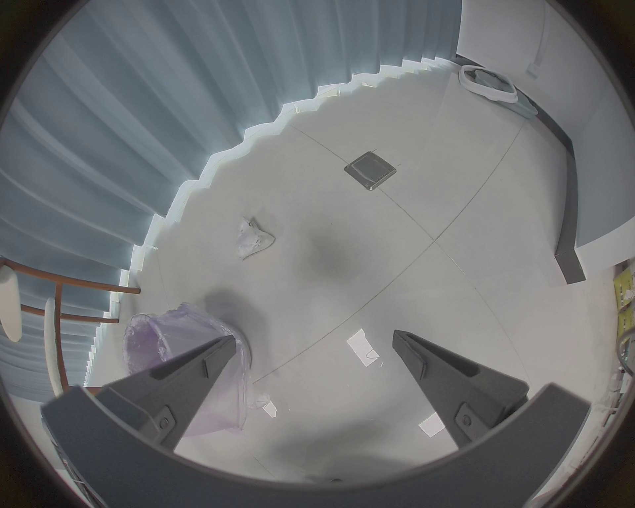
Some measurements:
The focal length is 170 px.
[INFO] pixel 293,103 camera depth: 0.618 m
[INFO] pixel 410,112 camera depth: 0.512 m
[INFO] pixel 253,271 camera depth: 0.459 m
